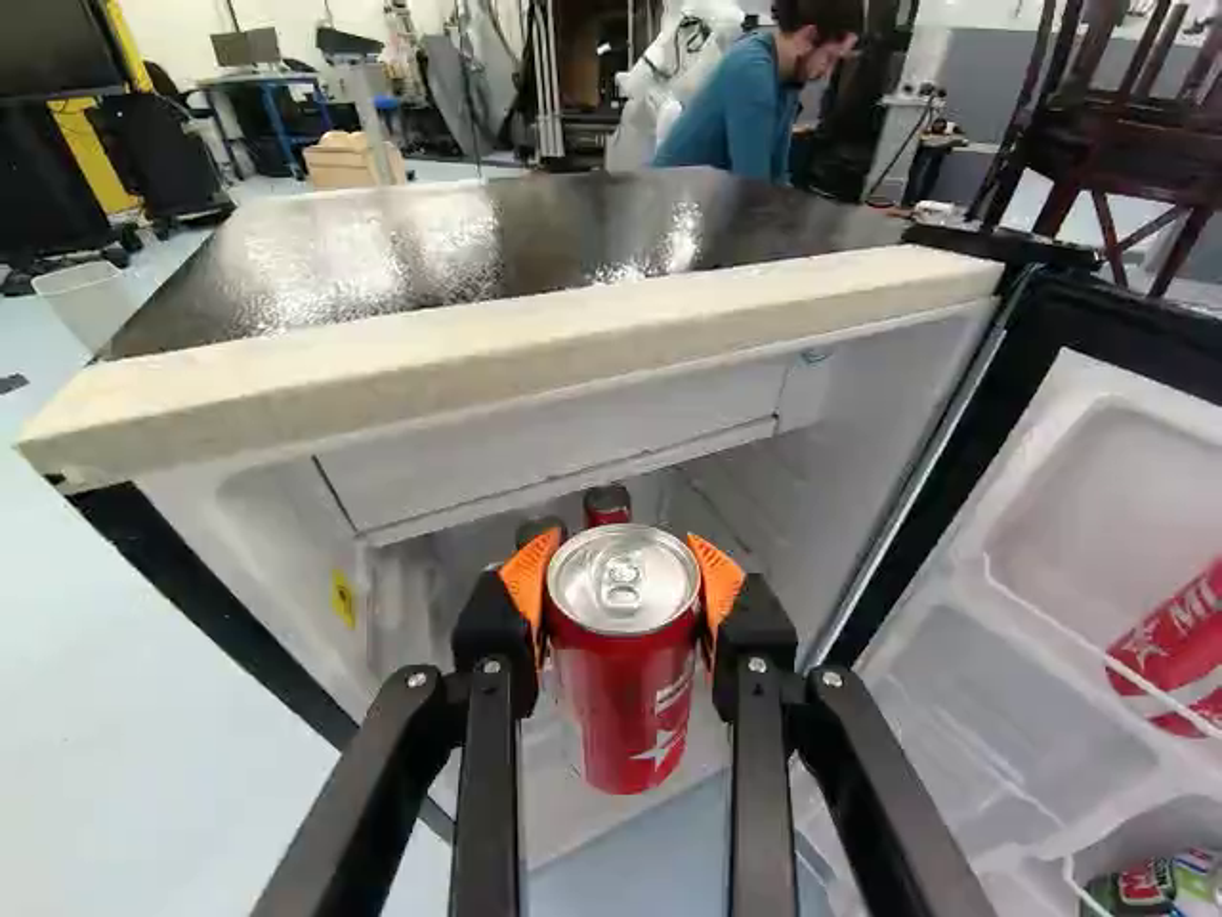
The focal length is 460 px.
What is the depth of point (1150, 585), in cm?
24.4
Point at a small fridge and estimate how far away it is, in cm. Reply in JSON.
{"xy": [1054, 516], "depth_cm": 27.5}
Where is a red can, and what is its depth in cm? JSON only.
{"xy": [621, 581], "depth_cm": 15.2}
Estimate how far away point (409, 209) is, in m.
0.342
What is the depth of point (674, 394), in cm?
32.9
